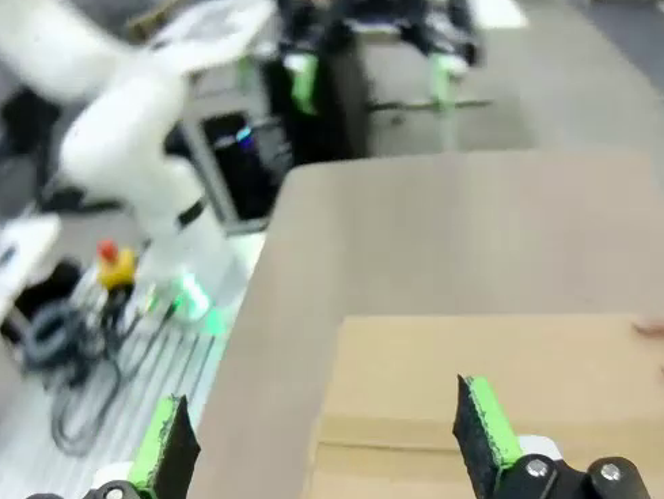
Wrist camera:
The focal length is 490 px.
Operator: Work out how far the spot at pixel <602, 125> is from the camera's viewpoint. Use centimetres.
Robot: 212 centimetres
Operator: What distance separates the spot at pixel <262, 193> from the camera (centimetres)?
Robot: 195 centimetres
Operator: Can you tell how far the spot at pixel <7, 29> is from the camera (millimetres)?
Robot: 453 millimetres
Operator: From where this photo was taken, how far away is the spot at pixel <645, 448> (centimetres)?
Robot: 28 centimetres
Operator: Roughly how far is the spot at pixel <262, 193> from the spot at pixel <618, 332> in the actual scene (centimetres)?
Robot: 170 centimetres
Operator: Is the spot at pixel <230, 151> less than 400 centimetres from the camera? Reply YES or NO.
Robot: YES
